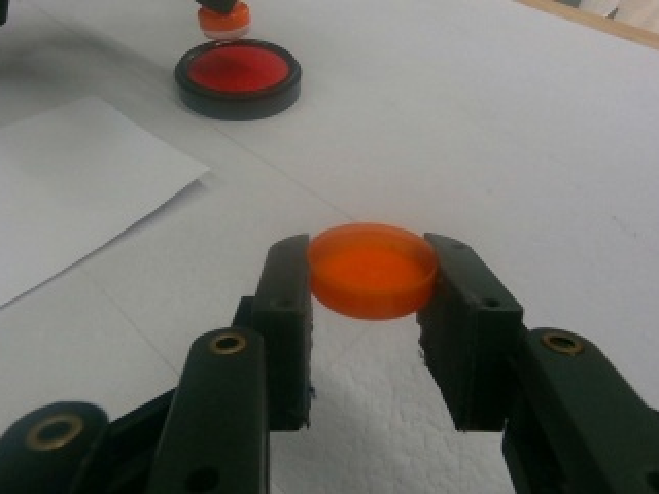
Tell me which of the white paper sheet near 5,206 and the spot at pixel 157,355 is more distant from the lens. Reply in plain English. The white paper sheet near 5,206, I'd say.
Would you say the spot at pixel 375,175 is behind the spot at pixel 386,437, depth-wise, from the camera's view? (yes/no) yes
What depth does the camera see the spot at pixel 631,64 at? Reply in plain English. Roughly 30.3 centimeters from the viewpoint.
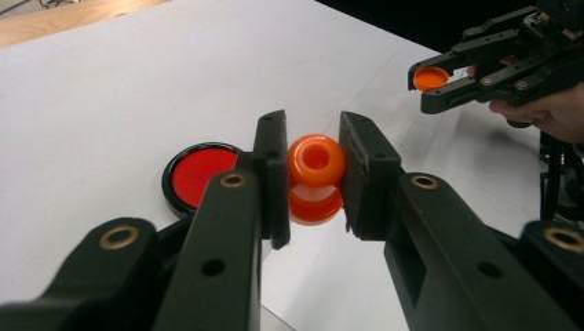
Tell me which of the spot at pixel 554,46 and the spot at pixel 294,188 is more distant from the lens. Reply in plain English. The spot at pixel 554,46, I'd say.
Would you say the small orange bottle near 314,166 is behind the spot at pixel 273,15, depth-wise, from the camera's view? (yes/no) no
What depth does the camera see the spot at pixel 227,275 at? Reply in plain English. Roughly 5.0 centimeters from the viewpoint.
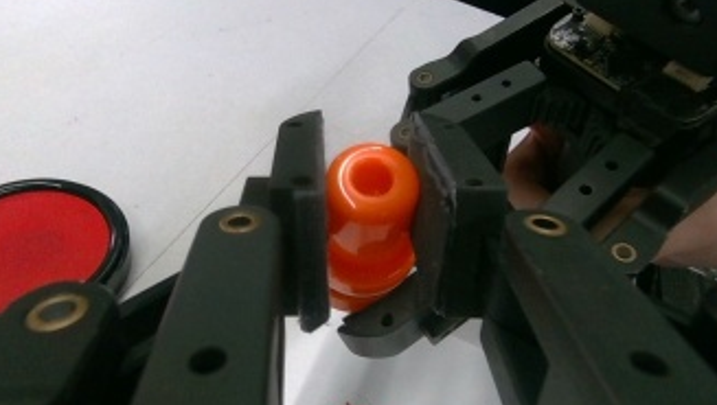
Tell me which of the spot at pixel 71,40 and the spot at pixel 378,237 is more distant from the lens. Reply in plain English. The spot at pixel 71,40, I'd say.
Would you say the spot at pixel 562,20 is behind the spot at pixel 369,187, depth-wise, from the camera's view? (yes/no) yes
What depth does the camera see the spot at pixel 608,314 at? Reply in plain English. Roughly 5.6 centimeters from the viewpoint.
